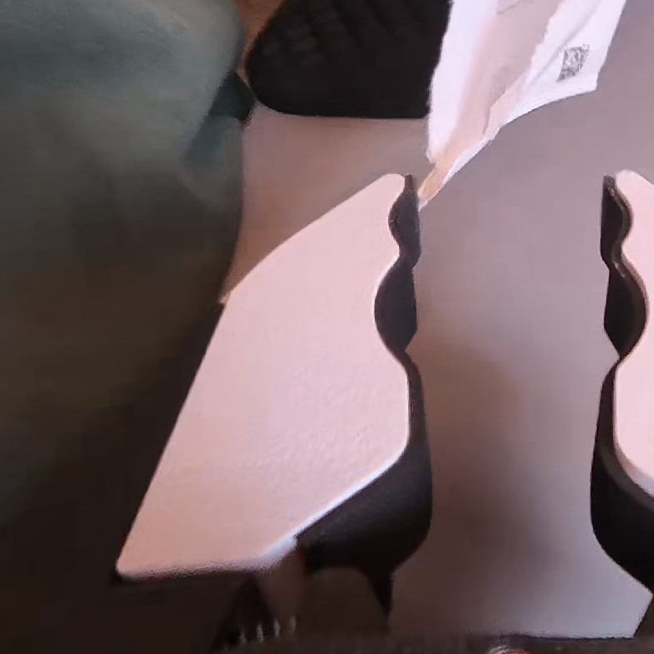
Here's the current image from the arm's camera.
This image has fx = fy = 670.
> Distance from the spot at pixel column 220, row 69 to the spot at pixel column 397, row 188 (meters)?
0.234
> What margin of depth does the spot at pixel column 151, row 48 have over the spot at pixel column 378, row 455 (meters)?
0.210
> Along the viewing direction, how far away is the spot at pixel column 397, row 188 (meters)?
0.118
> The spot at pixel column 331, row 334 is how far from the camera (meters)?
0.092
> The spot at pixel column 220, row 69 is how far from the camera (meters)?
0.323
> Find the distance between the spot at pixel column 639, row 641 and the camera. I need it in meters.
0.053
